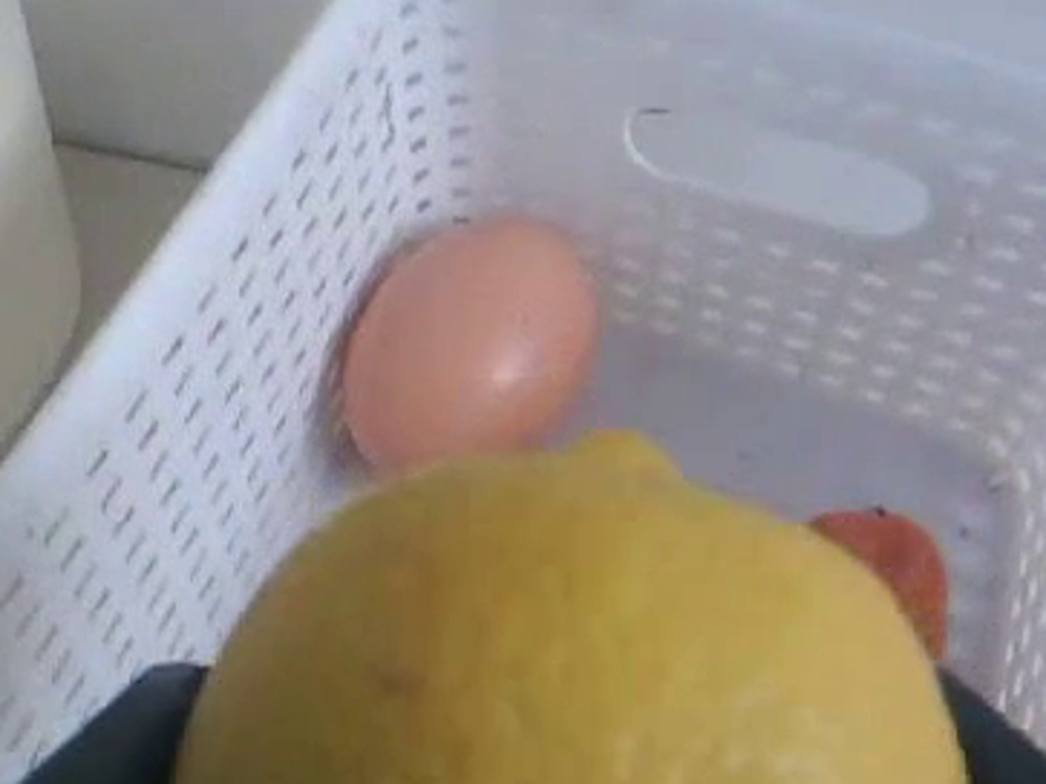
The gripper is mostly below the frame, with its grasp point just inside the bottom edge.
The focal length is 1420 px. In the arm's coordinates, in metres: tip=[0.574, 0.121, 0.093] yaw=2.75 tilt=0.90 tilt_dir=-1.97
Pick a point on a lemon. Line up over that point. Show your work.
Lemon: pixel (574, 719)
Going straight down, the gripper lands at: (557, 774)
Offset right in the picture ≈ 0.000 m
Offset up in the picture ≈ -0.008 m (measured parallel to the ground, though from here the point appears above the landing spot)
Picture right, in the arm's axes = (cos(yaw), sin(yaw)) = (cos(2.75), sin(2.75)) = (-0.924, 0.382)
Picture up, in the arm's axes = (-sin(yaw), cos(yaw)) = (-0.382, -0.924)
Move = offset right × picture right + offset up × picture up = 0.000 × (-0.924, 0.382) + (-0.008) × (-0.382, -0.924) = (0.003, 0.007) m
Target = tip + move = (0.574, 0.121) + (0.003, 0.007) = (0.577, 0.128) m
Distance to move = √(0.003² + 0.007²) = 0.008 m
Lined up to begin with (within 0.02 m)? 0.008 < 0.02, so yes
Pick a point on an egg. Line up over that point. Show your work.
Egg: pixel (468, 335)
Going straight down, the gripper lands at: (557, 774)
Offset right in the picture ≈ -0.011 m
Offset up in the picture ≈ 0.103 m
Picture right, in the arm's axes = (cos(yaw), sin(yaw)) = (cos(2.75), sin(2.75)) = (-0.924, 0.382)
Picture up, in the arm's axes = (-sin(yaw), cos(yaw)) = (-0.382, -0.924)
Move = offset right × picture right + offset up × picture up = -0.011 × (-0.924, 0.382) + 0.103 × (-0.382, -0.924) = (-0.029, -0.099) m
Target = tip + move = (0.574, 0.121) + (-0.029, -0.099) = (0.545, 0.022) m
Distance to move = √((-0.029)² + (-0.099)²) = 0.103 m
Lined up to begin with (within 0.02 m)? 0.103 ≥ 0.02, so no
